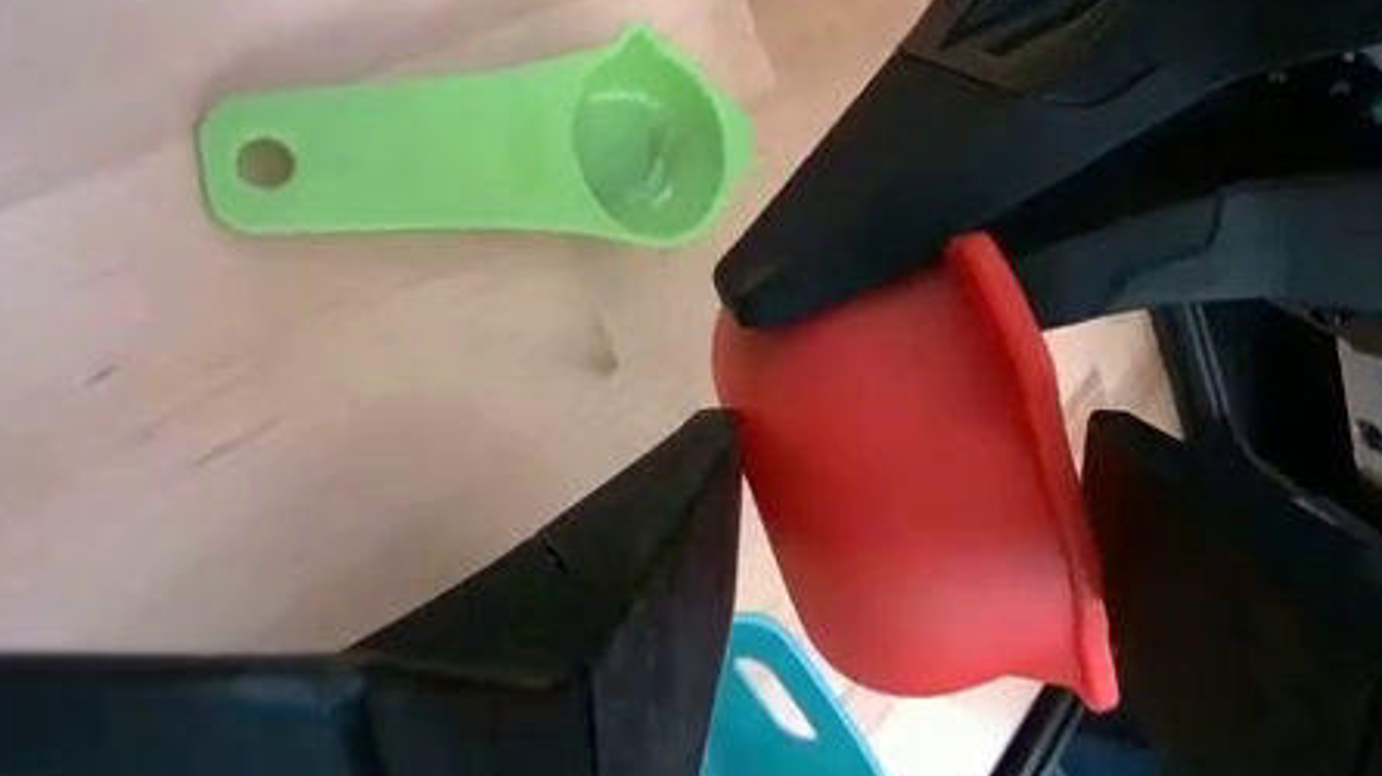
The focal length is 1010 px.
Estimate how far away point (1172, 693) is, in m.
0.085
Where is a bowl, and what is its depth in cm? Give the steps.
Position in the image: (899, 495)
Endpoints: (859, 298), (987, 681)
Span in the image = √((987 − 859)² + (681 − 298)²) = 404 px
Physical span ≈ 4.5 cm
Distance = focal length × physical span / span in the image = 1010 × 4.5 / 404 = 11.2 cm
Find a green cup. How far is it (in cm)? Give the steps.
Position in the image: (486, 166)
Endpoints: (200, 123), (753, 139)
Span in the image = √((753 − 200)² + (139 − 123)²) = 553 px
Physical span ≈ 13.5 cm
Distance = focal length × physical span / span in the image = 1010 × 13.5 / 553 = 24.7 cm
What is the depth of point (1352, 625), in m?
0.063
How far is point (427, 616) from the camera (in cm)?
6.4
